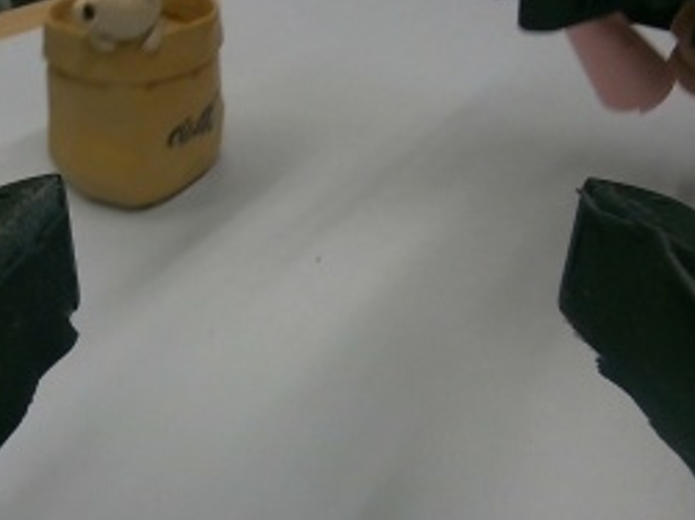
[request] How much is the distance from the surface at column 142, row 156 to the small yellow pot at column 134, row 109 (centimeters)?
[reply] 2.1 cm
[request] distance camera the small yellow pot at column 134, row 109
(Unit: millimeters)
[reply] 230 mm
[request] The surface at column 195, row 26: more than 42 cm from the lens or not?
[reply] no
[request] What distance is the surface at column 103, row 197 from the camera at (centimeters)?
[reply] 25.3 cm
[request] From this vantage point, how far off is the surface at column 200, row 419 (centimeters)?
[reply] 18.7 cm
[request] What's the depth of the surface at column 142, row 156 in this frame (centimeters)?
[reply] 24.2 cm
